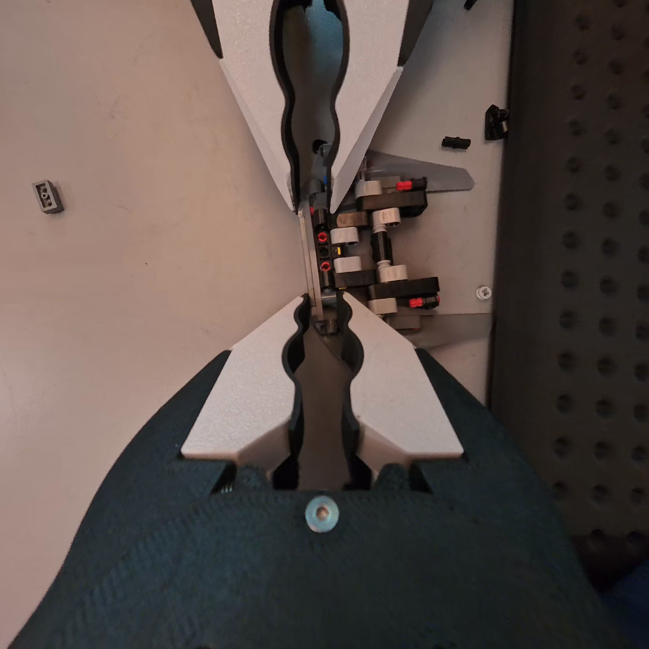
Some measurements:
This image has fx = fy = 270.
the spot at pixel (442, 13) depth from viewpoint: 17.4 centimeters.
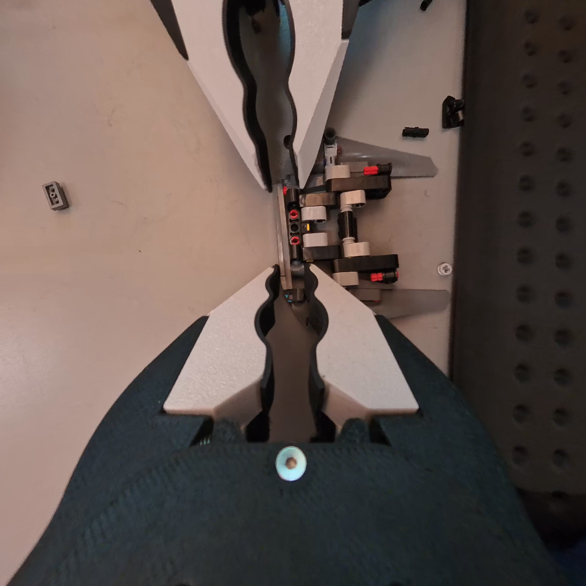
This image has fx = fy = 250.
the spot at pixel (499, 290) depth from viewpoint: 14.0 centimeters.
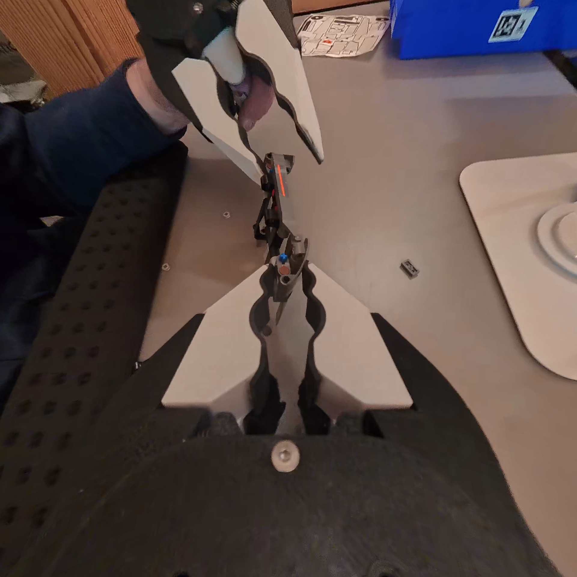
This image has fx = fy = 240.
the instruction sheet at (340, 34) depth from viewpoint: 43.2 centimeters.
